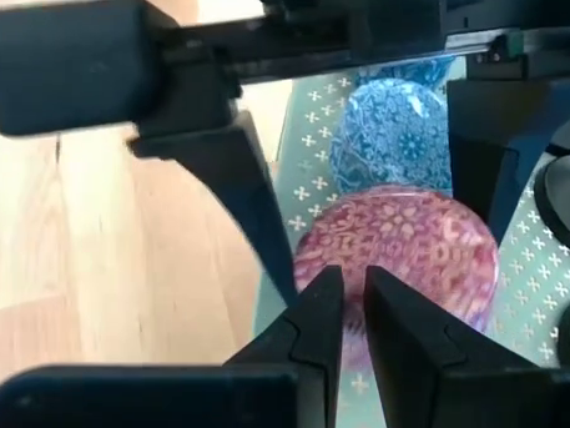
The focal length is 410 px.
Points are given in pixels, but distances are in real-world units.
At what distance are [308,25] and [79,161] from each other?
281mm

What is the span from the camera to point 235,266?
308mm

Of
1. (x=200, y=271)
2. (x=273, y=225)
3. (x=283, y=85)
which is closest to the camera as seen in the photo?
(x=273, y=225)

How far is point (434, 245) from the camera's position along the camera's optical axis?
0.121 m

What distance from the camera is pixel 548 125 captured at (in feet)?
0.370

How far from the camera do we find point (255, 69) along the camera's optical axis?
107mm

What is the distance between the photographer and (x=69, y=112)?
89 millimetres

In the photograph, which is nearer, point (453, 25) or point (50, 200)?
point (453, 25)

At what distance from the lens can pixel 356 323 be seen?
111 mm

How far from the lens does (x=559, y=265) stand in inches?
7.47

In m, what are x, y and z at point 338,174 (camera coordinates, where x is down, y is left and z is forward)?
(-0.018, -0.024, 0.179)

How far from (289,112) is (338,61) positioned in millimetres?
99

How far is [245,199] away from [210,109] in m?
0.027

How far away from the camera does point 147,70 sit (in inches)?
3.47

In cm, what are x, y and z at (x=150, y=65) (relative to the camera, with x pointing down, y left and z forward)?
(-3.1, 2.8, 8.8)

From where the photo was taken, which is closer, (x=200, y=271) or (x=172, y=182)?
(x=200, y=271)

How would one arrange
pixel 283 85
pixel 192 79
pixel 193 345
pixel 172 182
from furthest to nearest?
pixel 283 85
pixel 172 182
pixel 193 345
pixel 192 79

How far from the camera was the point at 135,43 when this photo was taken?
85 millimetres

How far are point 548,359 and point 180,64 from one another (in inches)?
7.16

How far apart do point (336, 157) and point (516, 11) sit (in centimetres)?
8.8

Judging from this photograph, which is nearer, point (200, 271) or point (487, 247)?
point (487, 247)

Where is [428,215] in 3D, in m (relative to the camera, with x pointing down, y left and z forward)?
(0.000, -0.045, 0.125)
